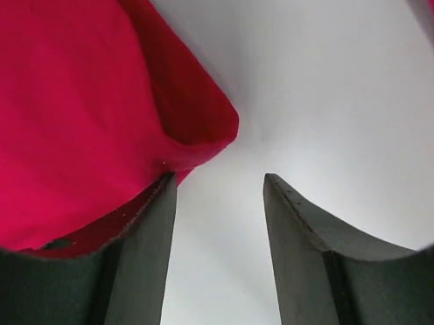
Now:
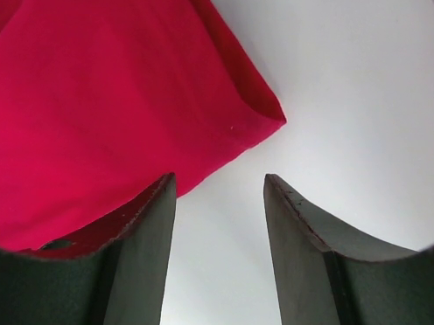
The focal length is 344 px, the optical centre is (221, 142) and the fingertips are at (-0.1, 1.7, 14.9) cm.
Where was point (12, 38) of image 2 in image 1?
out of view
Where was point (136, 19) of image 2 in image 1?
[73, 35]
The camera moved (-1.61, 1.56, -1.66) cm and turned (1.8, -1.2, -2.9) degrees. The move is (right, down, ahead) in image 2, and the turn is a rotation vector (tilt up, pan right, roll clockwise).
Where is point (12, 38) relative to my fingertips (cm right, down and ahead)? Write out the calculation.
In image 1: out of view, so can't triangulate
Depth ~ 17.1 cm
Right of the camera ~ -10.6 cm
Down from the camera ~ -5.2 cm
From the fingertips = (right, down, depth) - fingertips = (-10.6, -5.2, 17.1) - (-0.1, 1.7, 14.9) = (-10.5, -6.9, 2.2) cm
If I closed now, would that point be between the fingertips? no
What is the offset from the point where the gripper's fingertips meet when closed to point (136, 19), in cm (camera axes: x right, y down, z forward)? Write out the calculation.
In image 1: (73, 35)
Lens distortion: small
Corrected for the turn = (73, 35) rotated by (-1.8, 1.2, 2.9) degrees = (88, 41)
Shift in x = 88 - 136 = -48 px
Pixels from centre = 88 - 221 = -133 px
Depth = (focal length * move right - pixels from centre * move ahead) / shift = (344 * (-1.61) - (-133) * (-1.66)) / (-48) = (-553.84 - 220.78) / (-48) = -774.62 / (-48) = 16.1 cm
Right of the camera = (x - centre x) * depth / focal length = (136 - 221) * 16.1 / 344 = -4.0 cm
Down from the camera = (y - centre y) * depth / focal length = (19 - 142) * 16.1 / 344 = -5.8 cm
From the fingertips = (right, down, depth) - fingertips = (-4.0, -5.8, 16.1) - (-0.1, 1.7, 14.9) = (-3.9, -7.5, 1.2) cm
If I closed now, would that point be between the fingertips? no
